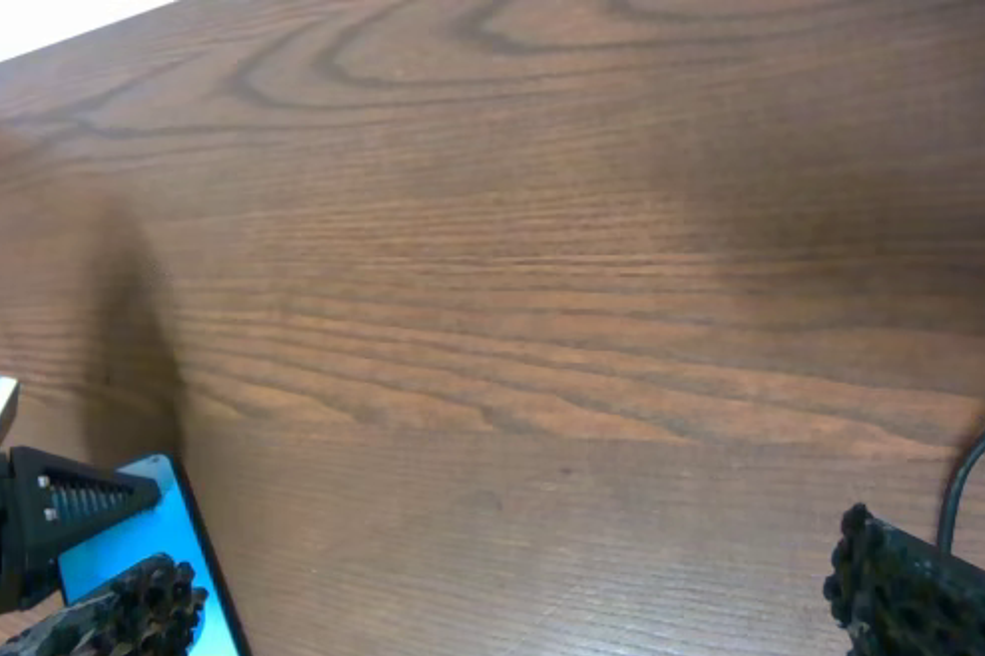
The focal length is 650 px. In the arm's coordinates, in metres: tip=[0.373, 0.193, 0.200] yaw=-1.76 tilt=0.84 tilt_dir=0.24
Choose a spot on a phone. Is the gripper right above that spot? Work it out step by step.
Phone: at (166, 529)
Where the gripper would land: (693, 575)
Error right in the image ~ -0.298 m
Error up in the image ~ 0.022 m
Image right, in the arm's axes = (cos(yaw), sin(yaw)) = (cos(-1.76), sin(-1.76)) = (-0.188, -0.982)
Image up, in the arm's axes = (-sin(yaw), cos(yaw)) = (0.982, -0.188)
Move = error right * image right + error up * image up = -0.298 * (-0.188, -0.982) + 0.022 * (0.982, -0.188) = (0.078, 0.289) m
New position = tip + move = (0.373, 0.193) + (0.078, 0.289) = (0.451, 0.482) m
Length of the move = sqrt(0.078**2 + 0.289**2) = 0.299 m
Lined up (within 0.02 m)? 0.299 >= 0.02, so no
